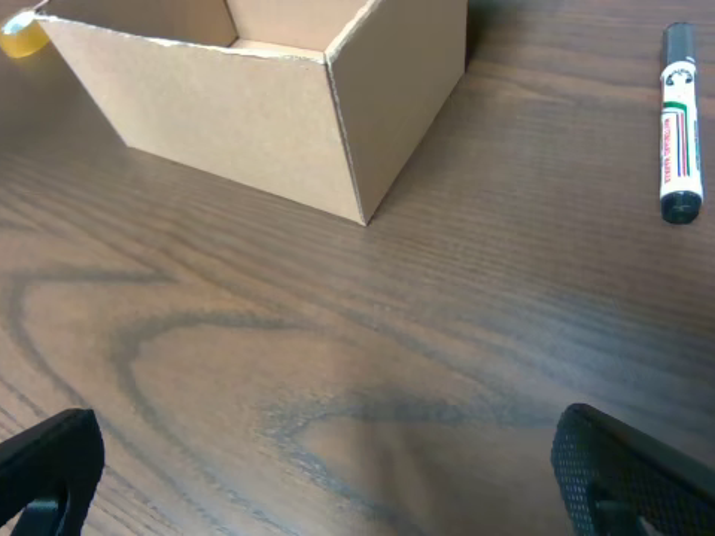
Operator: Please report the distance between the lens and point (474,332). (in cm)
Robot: 21 centimetres, roughly.
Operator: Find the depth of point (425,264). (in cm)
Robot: Looks like 24 centimetres.
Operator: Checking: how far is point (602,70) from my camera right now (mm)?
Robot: It's 291 millimetres away.
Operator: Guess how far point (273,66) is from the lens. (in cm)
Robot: Around 18 centimetres.
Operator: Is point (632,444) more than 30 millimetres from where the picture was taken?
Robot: yes
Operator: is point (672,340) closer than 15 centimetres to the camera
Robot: no
